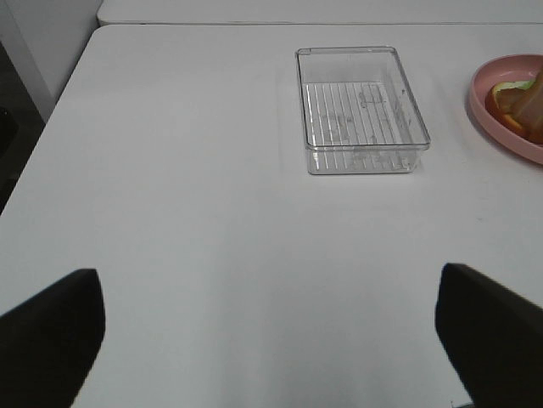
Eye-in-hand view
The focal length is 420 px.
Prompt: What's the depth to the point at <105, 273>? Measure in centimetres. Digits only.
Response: 40.0

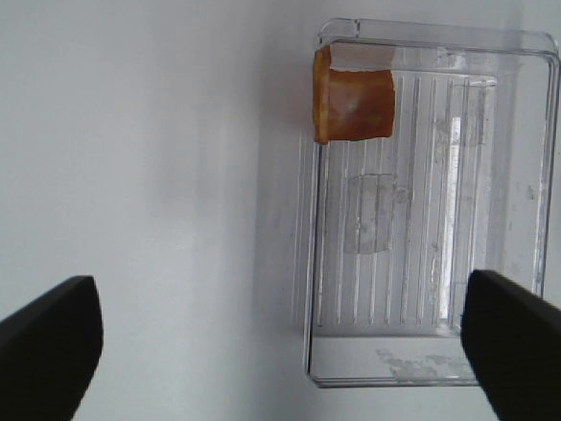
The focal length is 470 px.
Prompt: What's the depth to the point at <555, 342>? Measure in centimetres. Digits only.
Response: 8.7

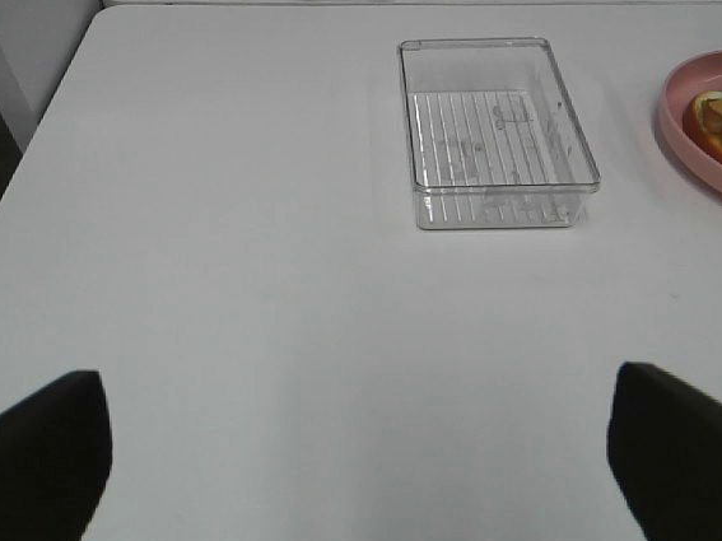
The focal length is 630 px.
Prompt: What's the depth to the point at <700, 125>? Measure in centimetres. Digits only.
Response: 52.2

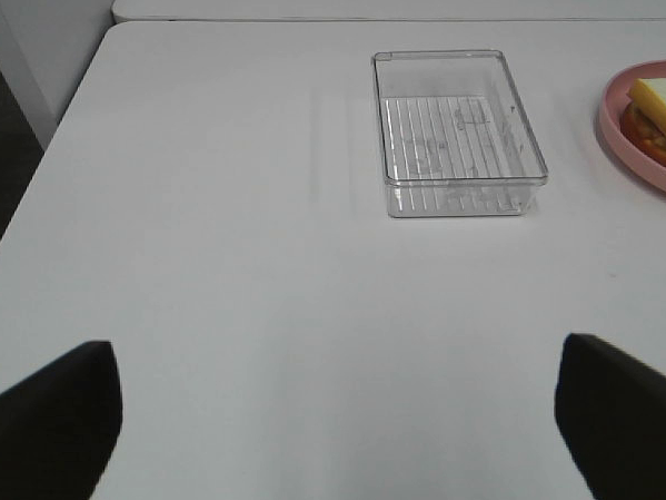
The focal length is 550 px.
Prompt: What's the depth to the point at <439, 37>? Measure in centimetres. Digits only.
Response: 66.2

